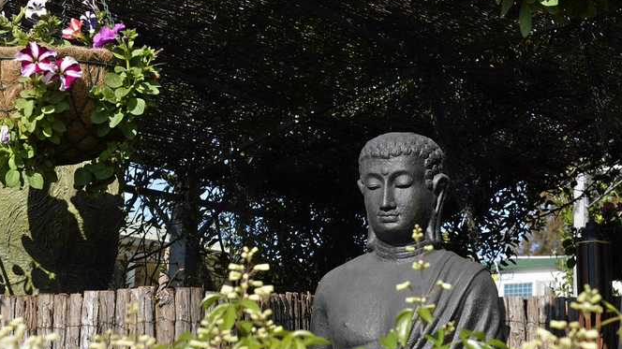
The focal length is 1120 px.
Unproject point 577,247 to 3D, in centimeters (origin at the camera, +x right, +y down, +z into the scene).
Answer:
(162, 44, 685)

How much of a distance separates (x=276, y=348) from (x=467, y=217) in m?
4.89

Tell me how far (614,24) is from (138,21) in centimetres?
243

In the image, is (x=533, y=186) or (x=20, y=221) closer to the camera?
(x=20, y=221)

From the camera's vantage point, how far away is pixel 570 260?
8.15 metres

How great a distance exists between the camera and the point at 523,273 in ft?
76.1

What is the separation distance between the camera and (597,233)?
6.92 meters

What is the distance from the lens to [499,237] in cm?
774

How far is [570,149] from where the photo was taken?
24.8 ft

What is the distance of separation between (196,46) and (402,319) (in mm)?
4286

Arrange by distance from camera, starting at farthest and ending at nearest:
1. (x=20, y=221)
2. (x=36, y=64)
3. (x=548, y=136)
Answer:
(x=548, y=136) > (x=20, y=221) > (x=36, y=64)

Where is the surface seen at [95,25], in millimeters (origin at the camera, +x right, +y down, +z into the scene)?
(-780, -538, 4032)

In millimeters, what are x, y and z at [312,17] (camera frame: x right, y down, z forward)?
(7, -799, 5667)

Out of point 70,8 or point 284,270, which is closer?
point 70,8

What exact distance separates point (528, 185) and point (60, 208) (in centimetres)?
416

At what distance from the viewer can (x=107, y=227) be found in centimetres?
481

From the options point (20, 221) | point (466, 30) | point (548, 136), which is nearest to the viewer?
point (20, 221)

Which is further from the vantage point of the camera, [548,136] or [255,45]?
[548,136]

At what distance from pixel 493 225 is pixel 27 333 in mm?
4641

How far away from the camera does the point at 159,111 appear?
637 centimetres

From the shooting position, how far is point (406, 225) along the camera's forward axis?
9.82ft

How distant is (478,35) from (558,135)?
1.61m

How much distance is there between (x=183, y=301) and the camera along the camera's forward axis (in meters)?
3.53
